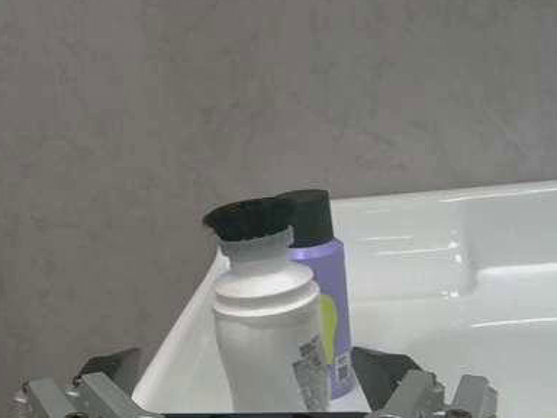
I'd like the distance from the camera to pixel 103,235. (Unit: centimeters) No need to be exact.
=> 57
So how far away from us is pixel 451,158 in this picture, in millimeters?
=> 522
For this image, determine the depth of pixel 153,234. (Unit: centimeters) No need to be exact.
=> 57
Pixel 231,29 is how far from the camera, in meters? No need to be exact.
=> 0.51
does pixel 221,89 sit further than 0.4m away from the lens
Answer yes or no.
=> yes
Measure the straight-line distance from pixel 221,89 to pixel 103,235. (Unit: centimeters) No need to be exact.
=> 19
